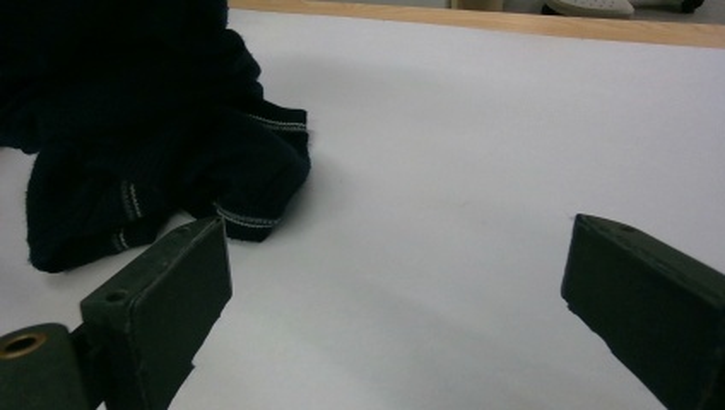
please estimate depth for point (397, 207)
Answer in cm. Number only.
21.5

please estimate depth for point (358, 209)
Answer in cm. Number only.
21.9

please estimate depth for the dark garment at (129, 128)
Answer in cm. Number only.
18.4

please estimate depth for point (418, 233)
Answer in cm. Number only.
20.0

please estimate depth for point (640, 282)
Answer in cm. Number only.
6.6

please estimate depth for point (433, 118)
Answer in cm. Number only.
27.0

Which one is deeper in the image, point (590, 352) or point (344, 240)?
point (344, 240)

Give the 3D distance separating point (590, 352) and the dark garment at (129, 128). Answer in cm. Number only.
23.0

